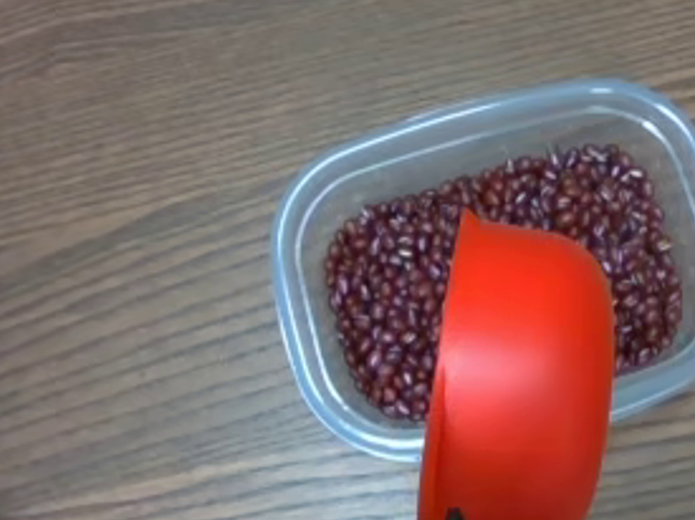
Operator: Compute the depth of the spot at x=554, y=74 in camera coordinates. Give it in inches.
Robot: Approx. 14.6in.
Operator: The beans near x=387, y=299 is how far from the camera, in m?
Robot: Approx. 0.315m.
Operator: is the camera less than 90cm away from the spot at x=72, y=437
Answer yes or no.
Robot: Yes.
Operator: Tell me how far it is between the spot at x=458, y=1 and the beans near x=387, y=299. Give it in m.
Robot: Approx. 0.156m.
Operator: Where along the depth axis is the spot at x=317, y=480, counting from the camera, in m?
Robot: Approx. 0.346m.
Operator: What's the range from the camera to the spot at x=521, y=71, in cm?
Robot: Approx. 37.3cm.
